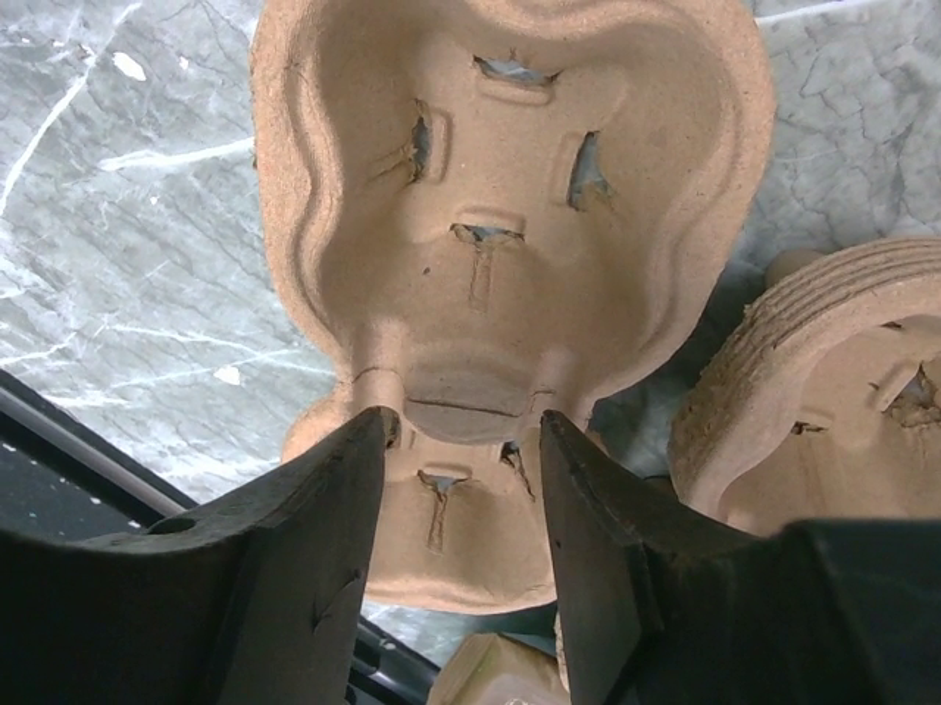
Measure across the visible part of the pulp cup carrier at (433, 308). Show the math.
Real span ≈ 9.9 cm
Edge pixels: (285, 308), (703, 308)
Span in pixels = 703 - 285 = 418 px
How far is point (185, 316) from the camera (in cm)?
20.2
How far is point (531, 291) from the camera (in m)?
0.164
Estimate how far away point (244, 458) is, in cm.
24.5
